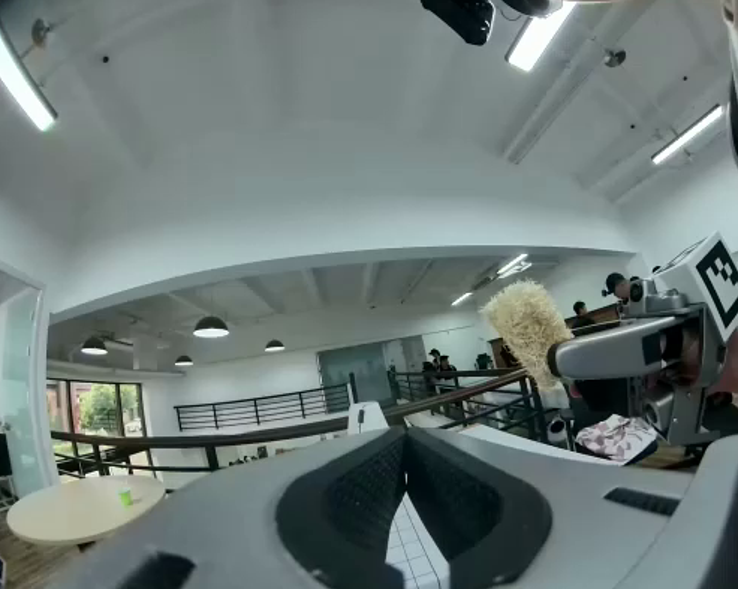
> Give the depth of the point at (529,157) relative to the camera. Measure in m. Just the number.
2.28
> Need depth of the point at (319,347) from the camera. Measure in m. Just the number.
6.40
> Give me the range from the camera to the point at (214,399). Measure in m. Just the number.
5.59
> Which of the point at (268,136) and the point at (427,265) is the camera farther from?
point at (427,265)
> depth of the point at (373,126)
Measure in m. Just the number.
2.02
